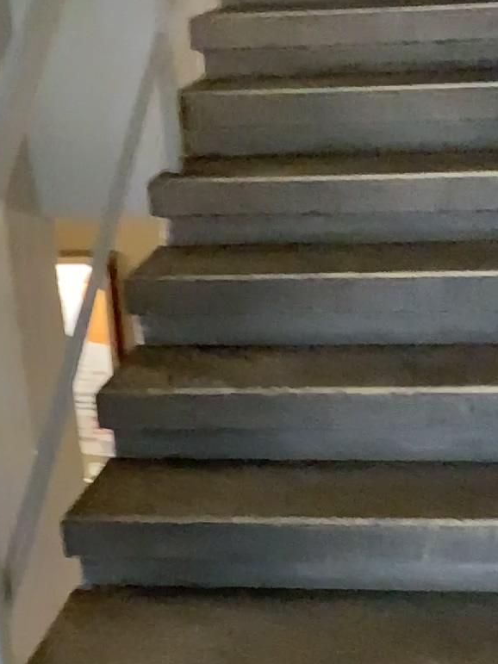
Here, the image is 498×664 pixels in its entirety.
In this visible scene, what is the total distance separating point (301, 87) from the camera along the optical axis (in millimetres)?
3531

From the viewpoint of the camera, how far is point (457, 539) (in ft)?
8.30

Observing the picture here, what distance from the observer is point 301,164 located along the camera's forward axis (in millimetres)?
3403

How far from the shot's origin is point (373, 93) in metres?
3.48

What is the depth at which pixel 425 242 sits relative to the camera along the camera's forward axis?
315cm

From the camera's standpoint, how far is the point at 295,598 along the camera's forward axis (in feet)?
8.43

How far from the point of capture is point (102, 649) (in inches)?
96.4

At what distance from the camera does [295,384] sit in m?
2.87

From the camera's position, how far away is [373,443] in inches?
108
